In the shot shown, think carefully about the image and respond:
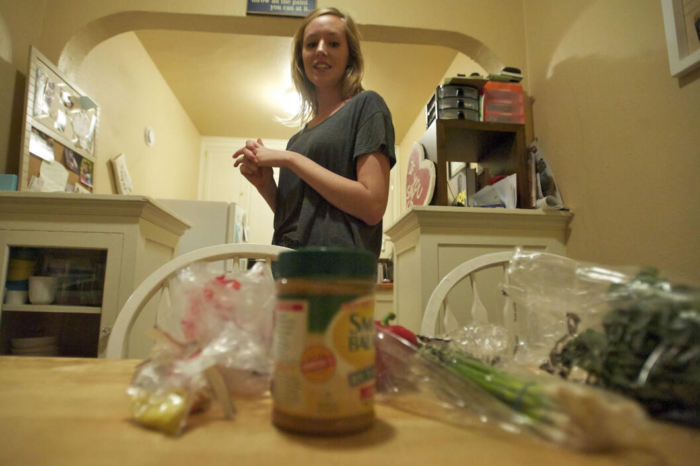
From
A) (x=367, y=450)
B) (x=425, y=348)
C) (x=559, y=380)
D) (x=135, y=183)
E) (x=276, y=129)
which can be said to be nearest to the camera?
(x=367, y=450)

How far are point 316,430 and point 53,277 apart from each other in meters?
1.37

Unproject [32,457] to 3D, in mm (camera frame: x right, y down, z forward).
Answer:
(-182, 128, 196)

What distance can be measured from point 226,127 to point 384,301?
2489 mm

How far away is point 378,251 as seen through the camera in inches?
35.2

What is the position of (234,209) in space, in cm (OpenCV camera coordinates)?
(-82, -16, 254)

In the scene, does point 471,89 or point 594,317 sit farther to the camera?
point 471,89

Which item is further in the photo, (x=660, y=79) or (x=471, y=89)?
(x=471, y=89)

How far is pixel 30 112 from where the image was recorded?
122 cm

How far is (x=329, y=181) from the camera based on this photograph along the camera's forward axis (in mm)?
741

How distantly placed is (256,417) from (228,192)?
3958mm

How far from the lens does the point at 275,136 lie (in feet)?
13.2

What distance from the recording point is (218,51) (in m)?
2.59

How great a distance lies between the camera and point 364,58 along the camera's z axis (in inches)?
40.6

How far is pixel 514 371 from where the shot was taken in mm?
351

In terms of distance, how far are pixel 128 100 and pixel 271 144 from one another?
71.6 inches

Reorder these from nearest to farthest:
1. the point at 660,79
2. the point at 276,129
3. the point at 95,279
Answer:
the point at 660,79
the point at 95,279
the point at 276,129

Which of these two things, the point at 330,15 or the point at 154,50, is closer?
the point at 330,15

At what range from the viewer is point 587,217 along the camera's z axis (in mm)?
1223

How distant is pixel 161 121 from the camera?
9.47 feet

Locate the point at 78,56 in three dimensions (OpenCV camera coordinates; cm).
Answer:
(-118, -76, 156)

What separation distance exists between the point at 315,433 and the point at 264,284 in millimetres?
142

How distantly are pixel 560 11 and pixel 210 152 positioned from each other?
347cm
